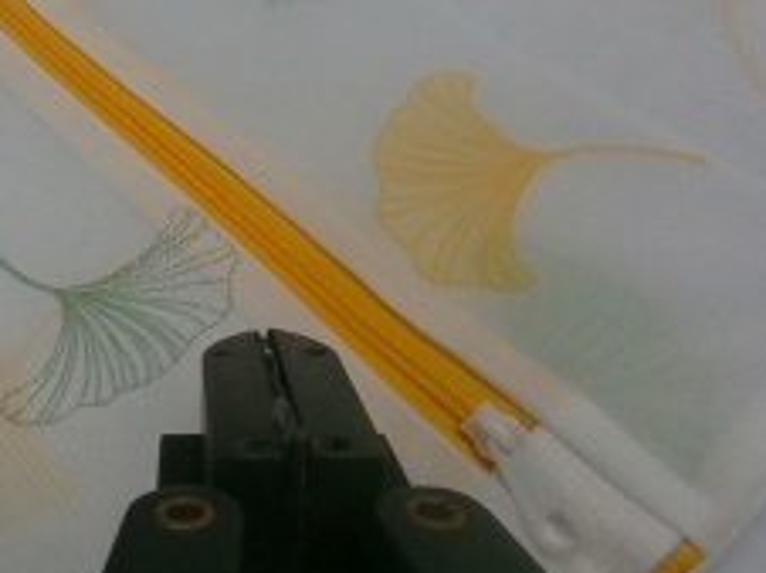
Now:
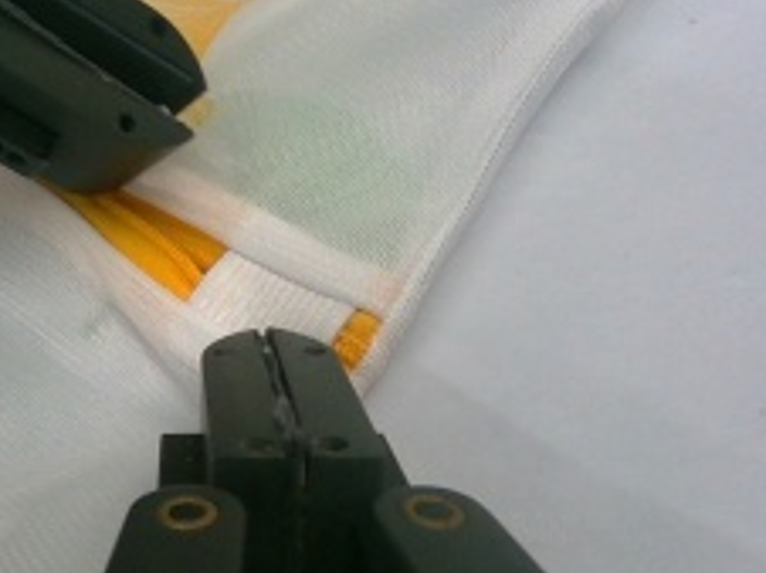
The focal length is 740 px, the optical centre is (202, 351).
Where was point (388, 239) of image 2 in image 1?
[672, 432]
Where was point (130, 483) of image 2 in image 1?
out of view
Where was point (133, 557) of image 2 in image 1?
on the gripper
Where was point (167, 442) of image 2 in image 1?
on the gripper
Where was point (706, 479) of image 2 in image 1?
out of view
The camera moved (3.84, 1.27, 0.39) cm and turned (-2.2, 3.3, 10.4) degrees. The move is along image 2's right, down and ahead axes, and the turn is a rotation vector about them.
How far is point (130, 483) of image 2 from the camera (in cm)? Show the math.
Match in image 1: out of view, so can't triangulate
Depth by eye ≈ 9.8 cm
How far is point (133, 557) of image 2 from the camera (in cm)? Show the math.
Match in image 1: it moves with the camera, so can't triangulate
Depth by eye ≈ 6.1 cm
